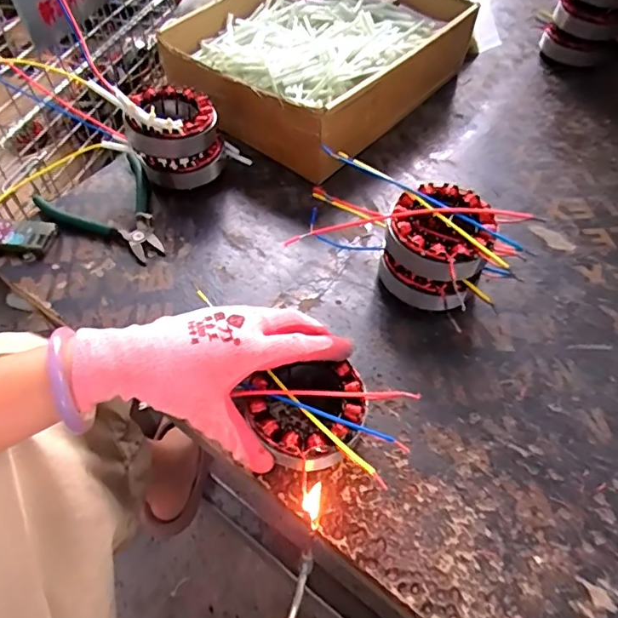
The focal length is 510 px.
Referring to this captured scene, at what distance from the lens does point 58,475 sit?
1.273ft

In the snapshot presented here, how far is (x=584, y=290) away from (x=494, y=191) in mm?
141

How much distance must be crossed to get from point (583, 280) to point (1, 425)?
1.584 feet

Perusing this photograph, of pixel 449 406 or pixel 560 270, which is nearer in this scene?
pixel 449 406

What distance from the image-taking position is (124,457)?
52.6 centimetres

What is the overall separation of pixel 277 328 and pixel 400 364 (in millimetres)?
120

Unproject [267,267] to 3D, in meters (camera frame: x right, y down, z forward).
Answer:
(-0.039, -0.039, 0.479)

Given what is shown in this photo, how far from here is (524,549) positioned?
34.4cm

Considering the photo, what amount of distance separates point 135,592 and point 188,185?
2.131ft

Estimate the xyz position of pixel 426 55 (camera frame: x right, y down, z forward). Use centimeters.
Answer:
(12.6, -27.3, 54.6)

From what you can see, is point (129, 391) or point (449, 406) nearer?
point (129, 391)

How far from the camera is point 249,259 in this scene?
1.585 ft

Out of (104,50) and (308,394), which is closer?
(308,394)

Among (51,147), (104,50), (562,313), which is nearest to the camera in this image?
(562,313)

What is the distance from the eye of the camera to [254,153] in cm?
56.8

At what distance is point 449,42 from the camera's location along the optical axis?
58.2 cm

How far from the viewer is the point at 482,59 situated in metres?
0.705

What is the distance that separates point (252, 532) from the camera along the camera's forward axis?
0.730m

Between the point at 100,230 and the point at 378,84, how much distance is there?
312 millimetres

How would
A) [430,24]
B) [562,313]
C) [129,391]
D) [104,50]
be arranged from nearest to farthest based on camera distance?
[129,391]
[562,313]
[430,24]
[104,50]

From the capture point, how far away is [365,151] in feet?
1.884

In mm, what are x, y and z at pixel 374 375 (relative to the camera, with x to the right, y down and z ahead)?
(52, 54, 416)

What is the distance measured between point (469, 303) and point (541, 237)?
0.395 ft
